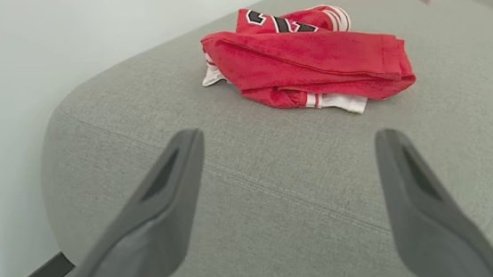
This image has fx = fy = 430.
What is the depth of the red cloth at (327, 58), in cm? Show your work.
Physical size ≈ 22.7 cm
Endpoints: (205, 51), (409, 63)
Apparent size = sqrt((409 - 205)^2 + (63 - 51)^2) = 204 px
Distance = focal length * physical size / apparent size = 430 * 22.7 / 204 = 47.8 cm
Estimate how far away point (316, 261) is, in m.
0.382
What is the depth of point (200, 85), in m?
0.510
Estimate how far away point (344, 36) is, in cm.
47.1
